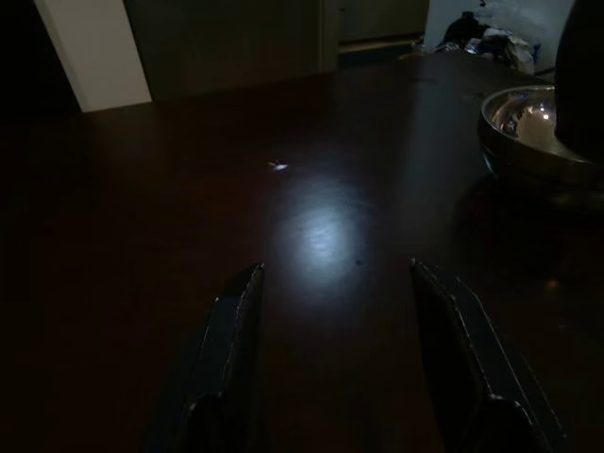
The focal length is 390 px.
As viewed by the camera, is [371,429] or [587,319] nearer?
[371,429]

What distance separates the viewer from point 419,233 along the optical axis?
0.29 metres

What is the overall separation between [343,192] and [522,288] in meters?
0.16

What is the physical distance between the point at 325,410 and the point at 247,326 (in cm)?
12.2

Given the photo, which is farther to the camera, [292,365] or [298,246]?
[298,246]

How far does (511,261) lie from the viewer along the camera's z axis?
0.863 feet

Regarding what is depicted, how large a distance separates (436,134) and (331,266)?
249 millimetres

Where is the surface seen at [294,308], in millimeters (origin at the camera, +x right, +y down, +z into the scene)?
(-6, 51, 236)

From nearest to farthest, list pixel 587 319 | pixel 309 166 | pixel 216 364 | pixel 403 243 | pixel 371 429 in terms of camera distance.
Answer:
pixel 216 364 → pixel 371 429 → pixel 587 319 → pixel 403 243 → pixel 309 166

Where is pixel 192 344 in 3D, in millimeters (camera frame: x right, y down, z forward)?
(-22, 23, 74)

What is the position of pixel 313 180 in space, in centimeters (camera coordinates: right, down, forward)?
(0.8, -4.2, 36.1)

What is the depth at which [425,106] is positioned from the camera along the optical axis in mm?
510

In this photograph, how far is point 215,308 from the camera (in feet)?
0.27

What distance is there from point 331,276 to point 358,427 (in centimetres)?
10.2

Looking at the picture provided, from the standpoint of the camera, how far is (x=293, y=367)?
0.666ft

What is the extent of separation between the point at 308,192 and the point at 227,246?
0.10m

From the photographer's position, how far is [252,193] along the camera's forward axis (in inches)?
13.58

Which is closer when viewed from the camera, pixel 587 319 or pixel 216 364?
pixel 216 364

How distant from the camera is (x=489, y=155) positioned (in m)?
0.32

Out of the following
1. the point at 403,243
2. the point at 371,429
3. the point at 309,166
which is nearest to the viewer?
the point at 371,429

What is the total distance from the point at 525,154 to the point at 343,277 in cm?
16.4

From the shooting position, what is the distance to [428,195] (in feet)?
1.10

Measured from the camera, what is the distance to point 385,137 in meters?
0.43
